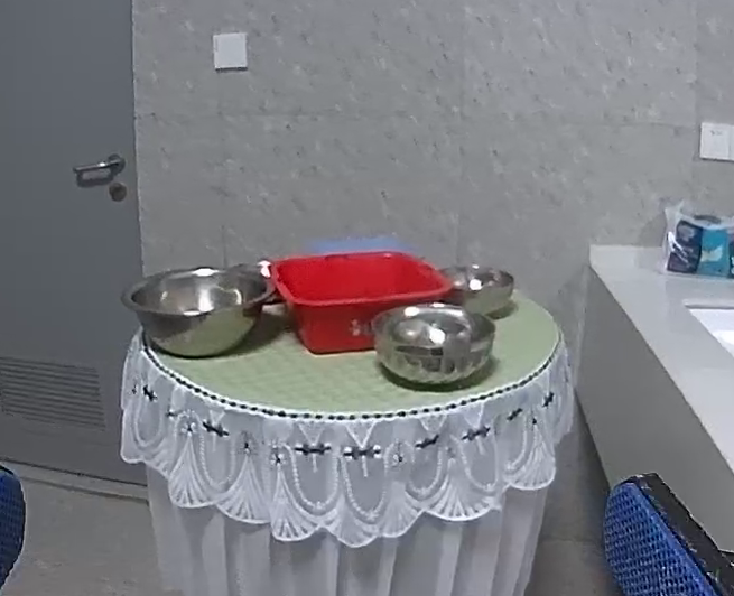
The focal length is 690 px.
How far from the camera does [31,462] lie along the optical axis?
82.93 inches

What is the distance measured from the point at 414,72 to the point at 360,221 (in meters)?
0.383

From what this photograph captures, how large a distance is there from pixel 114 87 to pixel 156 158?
225mm

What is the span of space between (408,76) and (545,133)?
34.9cm

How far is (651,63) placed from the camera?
4.975 feet

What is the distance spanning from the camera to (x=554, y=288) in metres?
1.707

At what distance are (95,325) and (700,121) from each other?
1.707 m

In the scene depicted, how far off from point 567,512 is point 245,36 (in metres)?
1.530

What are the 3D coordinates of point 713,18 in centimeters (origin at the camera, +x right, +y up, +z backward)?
(84.8, 65.7, -146.0)

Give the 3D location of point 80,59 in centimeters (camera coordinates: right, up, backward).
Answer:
(-75.2, 62.2, -167.1)

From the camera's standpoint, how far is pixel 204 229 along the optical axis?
1.747 metres

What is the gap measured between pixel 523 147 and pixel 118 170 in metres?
1.038

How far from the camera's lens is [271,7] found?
156.5 cm

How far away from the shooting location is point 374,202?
1.688 meters

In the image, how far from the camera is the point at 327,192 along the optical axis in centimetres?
169.1

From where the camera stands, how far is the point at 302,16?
1.565 m

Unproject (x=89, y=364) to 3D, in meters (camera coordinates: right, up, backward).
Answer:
(-0.813, -0.204, -1.957)

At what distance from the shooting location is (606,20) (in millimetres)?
1498
